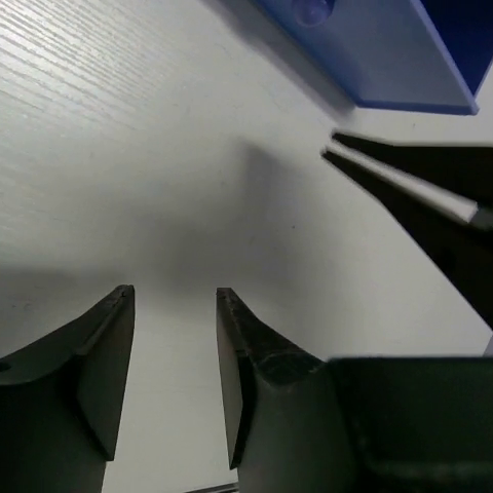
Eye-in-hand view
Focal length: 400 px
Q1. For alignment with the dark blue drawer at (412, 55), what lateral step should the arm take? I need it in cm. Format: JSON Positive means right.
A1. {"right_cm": 12}

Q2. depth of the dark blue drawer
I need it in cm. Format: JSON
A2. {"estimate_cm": 20}

